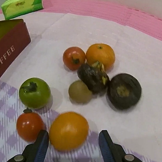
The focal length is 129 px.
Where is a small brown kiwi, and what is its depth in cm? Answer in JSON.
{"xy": [79, 92], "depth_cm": 13.6}
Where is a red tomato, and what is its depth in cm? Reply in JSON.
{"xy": [30, 126], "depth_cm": 11.3}
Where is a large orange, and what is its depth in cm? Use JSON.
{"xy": [69, 130], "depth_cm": 10.7}
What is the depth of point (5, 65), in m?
0.190
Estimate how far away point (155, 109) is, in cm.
13.8
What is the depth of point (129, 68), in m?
0.174
